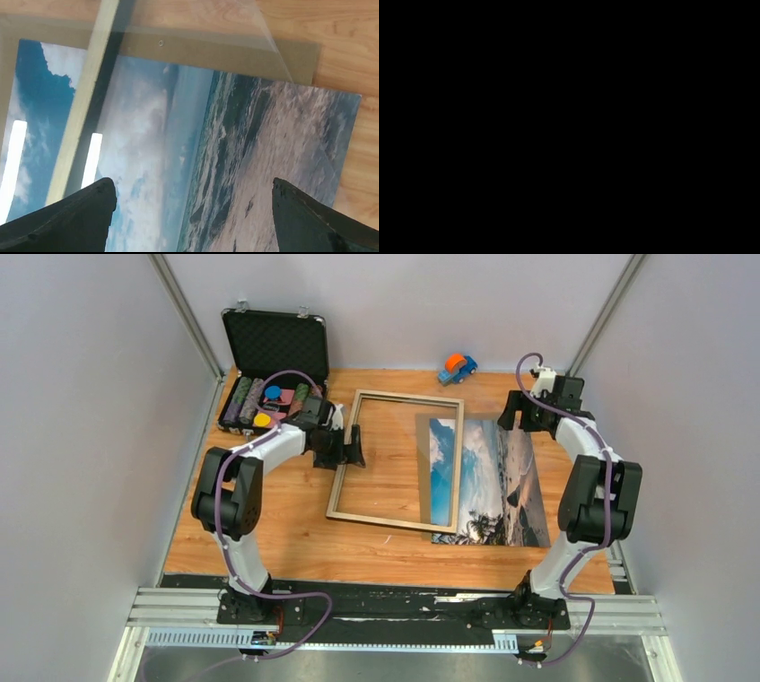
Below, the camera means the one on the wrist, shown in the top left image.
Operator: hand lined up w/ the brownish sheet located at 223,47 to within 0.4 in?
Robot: Nope
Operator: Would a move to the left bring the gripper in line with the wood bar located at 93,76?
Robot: Yep
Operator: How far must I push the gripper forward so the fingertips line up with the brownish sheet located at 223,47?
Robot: 13.5 cm
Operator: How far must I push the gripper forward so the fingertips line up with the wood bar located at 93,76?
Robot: 13.8 cm
